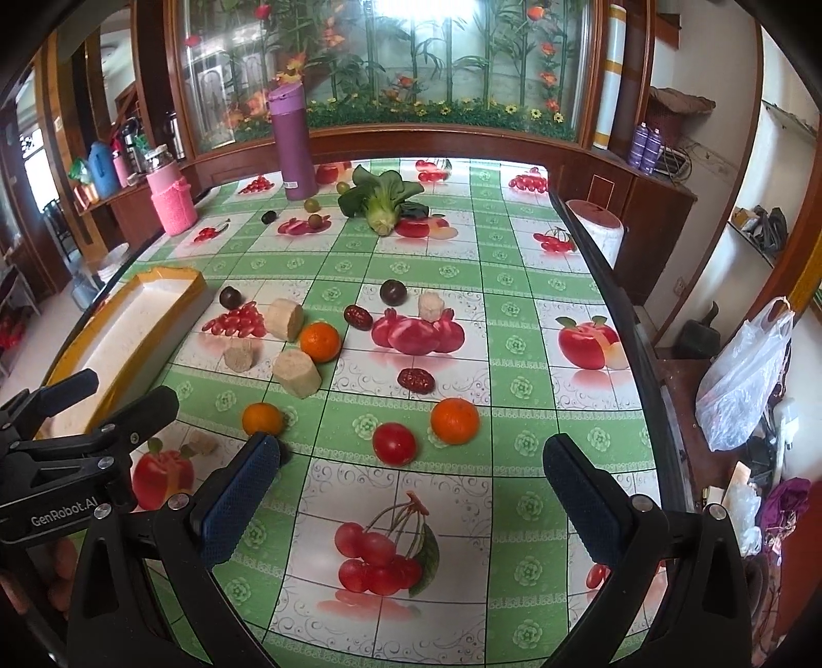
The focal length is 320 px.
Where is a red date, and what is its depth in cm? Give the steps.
Pixel: (417, 381)
Edge pixels: (397, 380), (434, 381)
Size in pixels = √((434 - 397)² + (381 - 380)²) = 37 px
True size ≈ 2.9 cm
Distance from the camera = focal length × true size / size in pixels = 320 × 2.9 / 37 = 25.1 cm
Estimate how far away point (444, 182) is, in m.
0.536
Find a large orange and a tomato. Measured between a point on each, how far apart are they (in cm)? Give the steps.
Large orange: pixel (455, 418), depth ≈ 21.2 cm
Tomato: pixel (395, 444), depth ≈ 20.5 cm
Gap in the image plane ≈ 4.4 cm
Depth gap = 21.2 - 20.5 = 0.7 cm
Total distance = √(gap in the image plane² + depth gap²) = √(4.4² + 0.7²) = 4.5 cm
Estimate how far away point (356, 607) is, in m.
0.148
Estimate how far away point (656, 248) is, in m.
1.110
